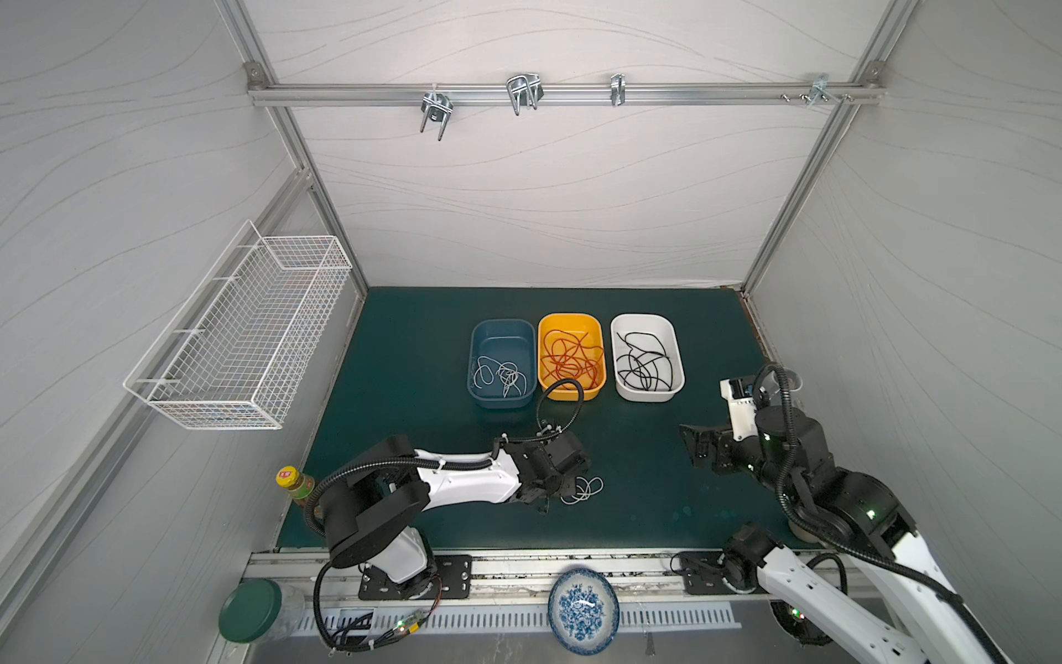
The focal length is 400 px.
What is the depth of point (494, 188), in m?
1.011
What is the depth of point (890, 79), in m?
0.777
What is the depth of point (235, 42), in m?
0.744
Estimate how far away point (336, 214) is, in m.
1.052
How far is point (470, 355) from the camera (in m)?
0.999
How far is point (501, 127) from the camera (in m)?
0.890
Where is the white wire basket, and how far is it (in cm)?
(234, 356), 68.6 cm
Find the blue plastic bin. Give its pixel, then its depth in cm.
(503, 353), 108.2 cm
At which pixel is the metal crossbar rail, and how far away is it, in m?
(258, 95), 0.786 m
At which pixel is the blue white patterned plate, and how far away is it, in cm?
(583, 612), 71.0 cm
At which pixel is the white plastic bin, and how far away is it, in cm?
(649, 366), 104.8 cm
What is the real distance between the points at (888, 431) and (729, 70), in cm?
72.9
